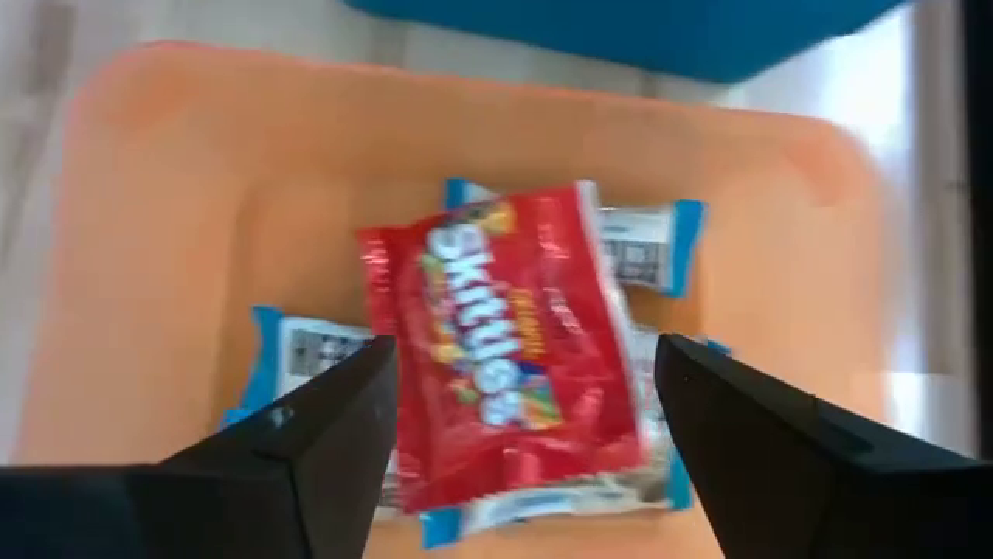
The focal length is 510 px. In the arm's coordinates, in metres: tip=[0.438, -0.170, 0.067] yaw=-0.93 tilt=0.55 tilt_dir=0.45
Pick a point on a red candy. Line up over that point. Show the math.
Red candy: pixel (491, 288)
Where the gripper would land: (522, 363)
Offset right in the image: about -0.009 m
Offset up in the image: about 0.020 m
Image right, in the arm's axes = (cos(yaw), sin(yaw)) = (cos(-0.93), sin(-0.93)) = (0.598, -0.802)
Image up, in the arm's axes = (-sin(yaw), cos(yaw)) = (0.802, 0.598)
Move = offset right * image right + offset up * image up = -0.009 * (0.598, -0.802) + 0.020 * (0.802, 0.598) = (0.011, 0.019) m
New position = tip + move = (0.438, -0.170) + (0.011, 0.019) = (0.449, -0.151) m
Distance to move = sqrt(0.011^2 + 0.019^2) = 0.022 m
Lined up before moving (within 0.02 m)? 0.022 >= 0.02, so no
